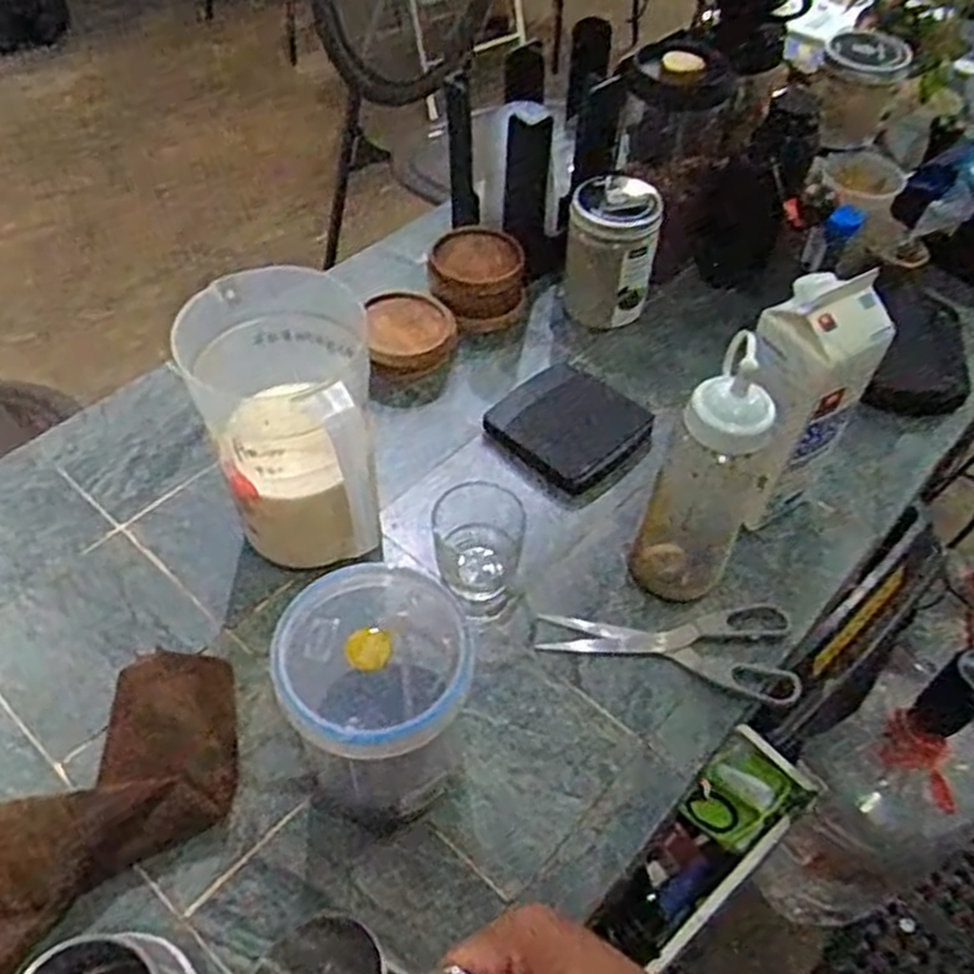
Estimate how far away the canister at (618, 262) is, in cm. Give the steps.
Edges: (620, 175), (603, 331)
Physical size across the line of sight ≈ 16.1 cm
Size in pixels = sqrt((620 - 603)^2 + (331 - 175)^2) = 157 px
Focal length ≈ 880 px
Distance from the camera = focal length * physical size / size in pixels = 880 * 16.1 / 157 = 90.2 cm
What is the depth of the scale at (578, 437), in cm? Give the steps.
Edges: (519, 385), (619, 464)
Physical size across the line of sight ≈ 11.8 cm
Size in pixels = sqrt((619 - 519)^2 + (464 - 385)^2) = 127 px
Distance from the camera = focal length * physical size / size in pixels = 880 * 11.8 / 127 = 81.8 cm
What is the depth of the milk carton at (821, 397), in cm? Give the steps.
Edges: (876, 275), (745, 520)
Physical size across the line of sight ≈ 21.9 cm
Size in pixels = sqrt((876 - 745)^2 + (520 - 275)^2) = 278 px
Distance from the camera = focal length * physical size / size in pixels = 880 * 21.9 / 278 = 69.3 cm
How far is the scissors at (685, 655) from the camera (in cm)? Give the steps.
Edges: (537, 616), (800, 678)
Physical size across the line of sight ≈ 21.1 cm
Size in pixels = sqrt((800 - 537)^2 + (678 - 616)^2) = 270 px
Distance from the camera = focal length * physical size / size in pixels = 880 * 21.1 / 270 = 68.8 cm
